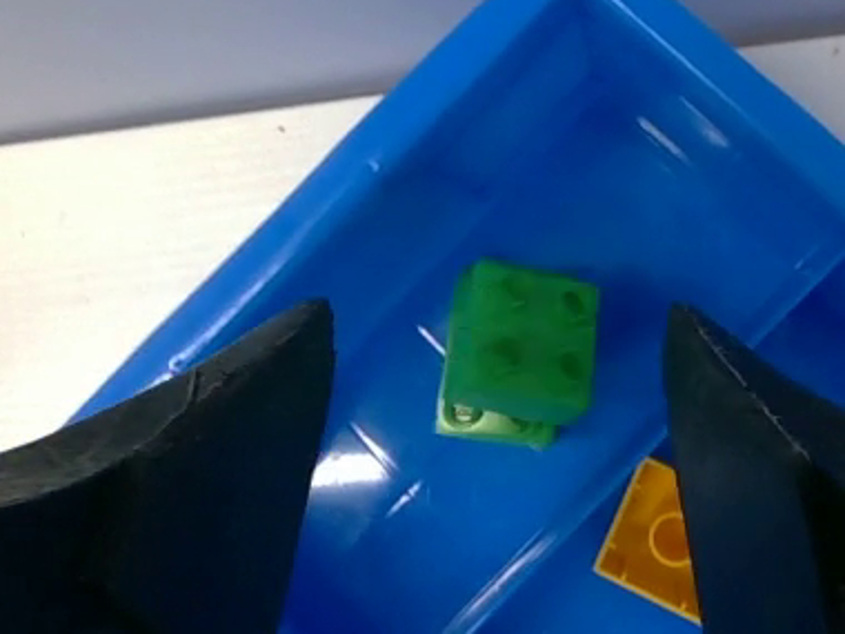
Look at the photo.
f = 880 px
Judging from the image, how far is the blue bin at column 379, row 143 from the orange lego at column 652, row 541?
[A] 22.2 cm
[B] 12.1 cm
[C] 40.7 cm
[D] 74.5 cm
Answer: [B] 12.1 cm
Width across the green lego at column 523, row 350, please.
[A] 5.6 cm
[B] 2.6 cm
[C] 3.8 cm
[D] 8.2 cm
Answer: [C] 3.8 cm
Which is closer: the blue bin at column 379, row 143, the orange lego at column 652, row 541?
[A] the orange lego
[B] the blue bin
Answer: [B] the blue bin
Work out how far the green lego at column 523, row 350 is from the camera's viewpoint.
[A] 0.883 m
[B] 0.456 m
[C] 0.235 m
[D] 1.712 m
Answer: [C] 0.235 m
